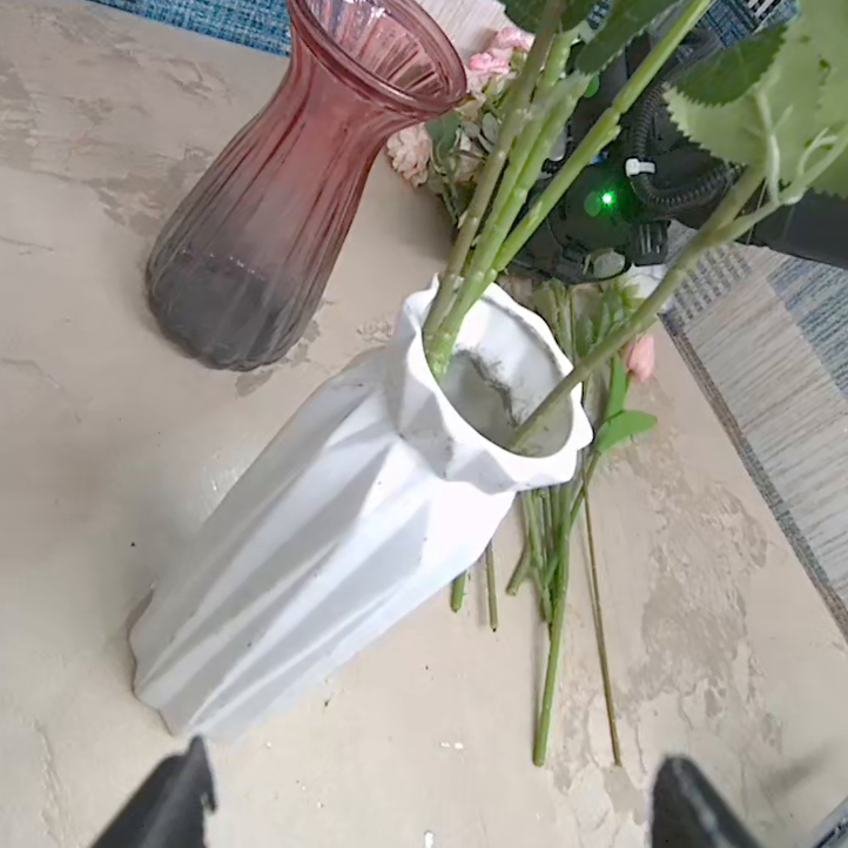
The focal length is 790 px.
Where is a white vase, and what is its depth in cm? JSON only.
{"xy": [376, 491], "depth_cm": 24.0}
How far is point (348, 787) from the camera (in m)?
0.39
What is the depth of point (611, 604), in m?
0.58
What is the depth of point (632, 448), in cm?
70.4
